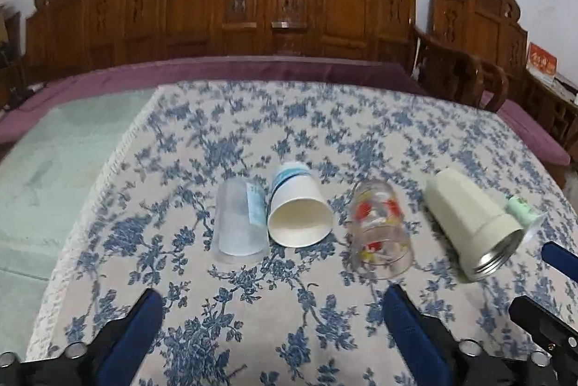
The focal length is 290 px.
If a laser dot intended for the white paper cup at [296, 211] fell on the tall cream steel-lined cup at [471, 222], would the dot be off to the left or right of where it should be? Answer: right
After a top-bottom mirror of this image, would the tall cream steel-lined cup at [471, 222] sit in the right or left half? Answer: right
